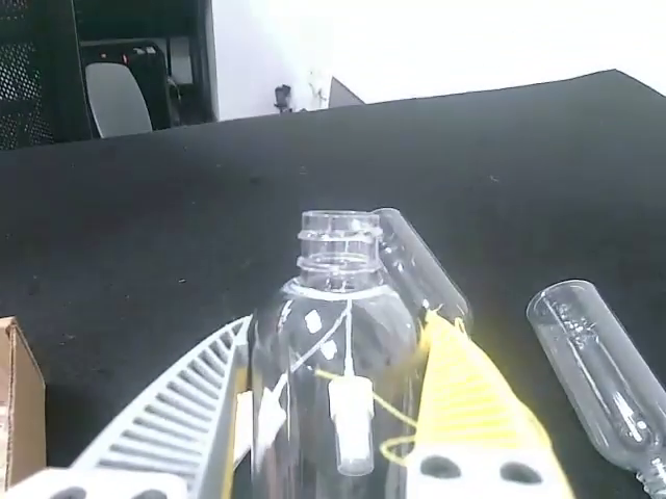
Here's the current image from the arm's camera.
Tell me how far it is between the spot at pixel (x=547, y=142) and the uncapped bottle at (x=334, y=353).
51.5 centimeters
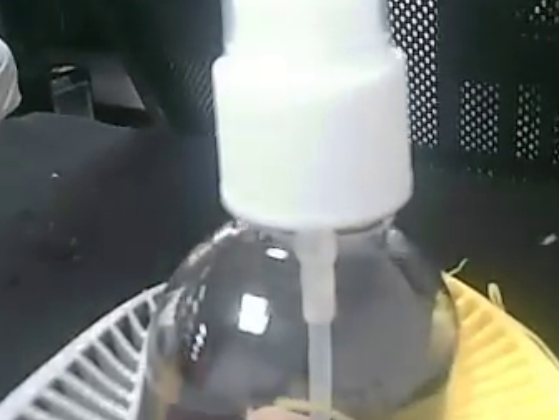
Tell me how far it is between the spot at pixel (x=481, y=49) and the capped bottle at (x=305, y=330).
25.5 centimeters
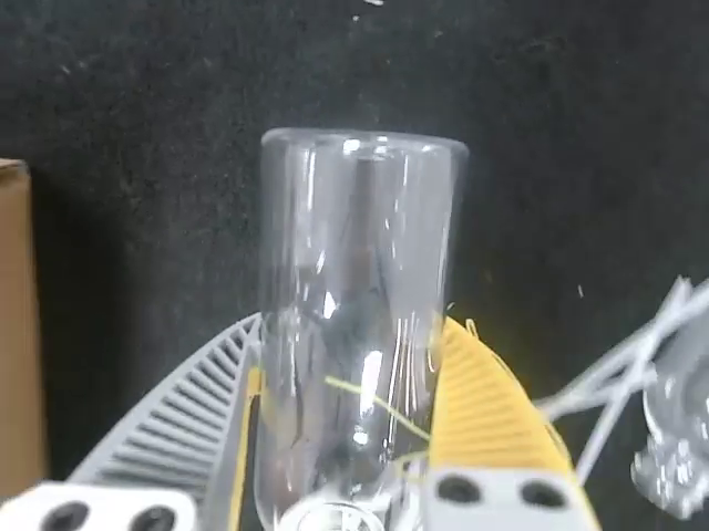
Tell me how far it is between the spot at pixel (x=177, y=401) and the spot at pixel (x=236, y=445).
1.6 centimeters
